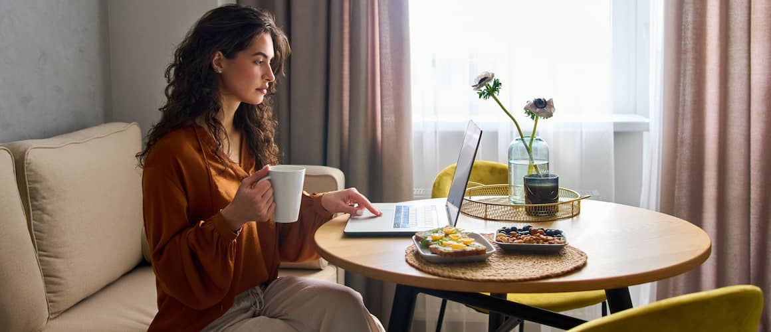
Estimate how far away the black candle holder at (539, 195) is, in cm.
176.5
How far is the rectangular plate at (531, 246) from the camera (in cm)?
137.4
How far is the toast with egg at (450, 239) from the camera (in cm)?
136.2
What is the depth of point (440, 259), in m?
1.319
